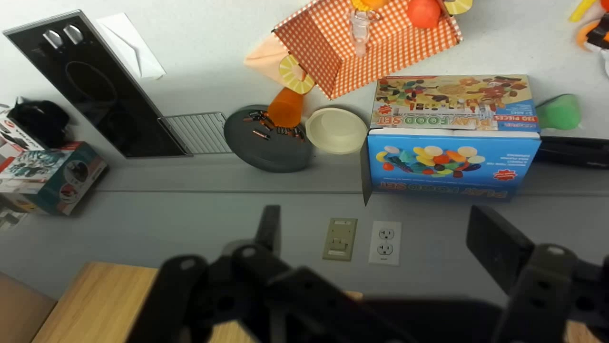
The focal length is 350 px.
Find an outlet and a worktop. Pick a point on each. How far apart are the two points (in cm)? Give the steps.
Outlet: pixel (385, 243), depth ≈ 82.2 cm
Worktop: pixel (204, 57), depth ≈ 85.1 cm
Gap in the image plane ≈ 62.3 cm
Depth gap = 85.1 - 82.2 = 2.9 cm
Straight-line distance = √(gap in the image plane² + depth gap²) = √(62.3² + 2.9²) = 62.4 cm
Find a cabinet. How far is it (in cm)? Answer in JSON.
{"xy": [114, 291], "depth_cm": 49.8}
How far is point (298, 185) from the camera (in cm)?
102.0
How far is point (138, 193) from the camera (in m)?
1.24
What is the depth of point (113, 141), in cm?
125.8
